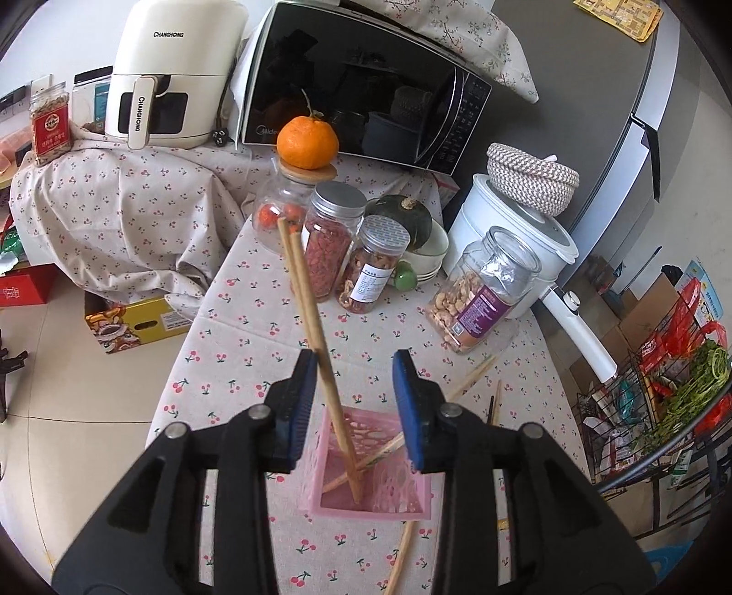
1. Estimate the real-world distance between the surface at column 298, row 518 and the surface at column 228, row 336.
8.0 inches
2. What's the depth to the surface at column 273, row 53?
11.1 inches
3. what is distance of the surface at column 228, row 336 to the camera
11.3 inches
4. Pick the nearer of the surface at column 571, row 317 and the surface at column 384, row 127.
the surface at column 571, row 317
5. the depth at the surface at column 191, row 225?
17.2 inches
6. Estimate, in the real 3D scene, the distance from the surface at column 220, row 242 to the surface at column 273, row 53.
13.7 inches
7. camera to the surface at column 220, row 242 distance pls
19.1 inches
